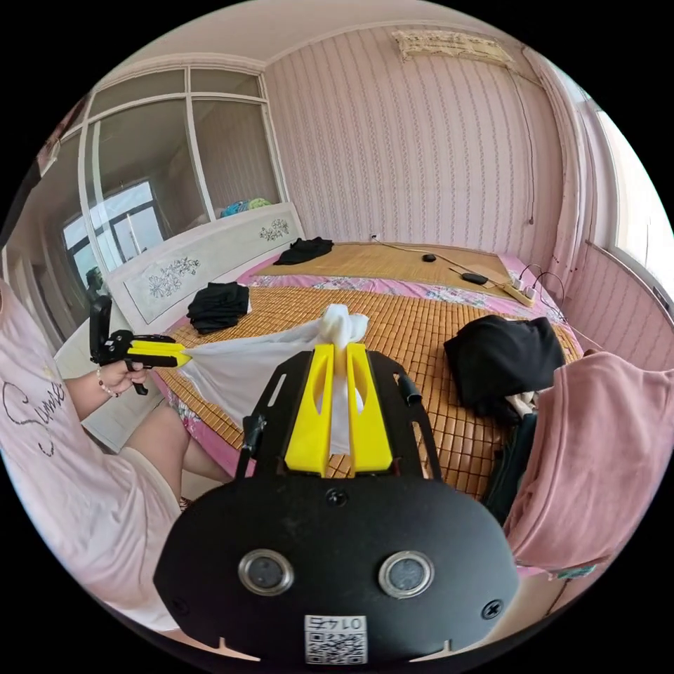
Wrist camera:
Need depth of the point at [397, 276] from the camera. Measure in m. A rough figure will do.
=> About 1.00 metres.
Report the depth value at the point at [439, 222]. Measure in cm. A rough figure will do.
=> About 128 centimetres.
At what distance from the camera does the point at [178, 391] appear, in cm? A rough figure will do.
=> About 58 centimetres.
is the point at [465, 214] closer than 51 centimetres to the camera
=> No.
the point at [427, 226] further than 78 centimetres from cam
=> Yes.
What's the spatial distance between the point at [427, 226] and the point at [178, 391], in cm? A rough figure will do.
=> About 192 centimetres.
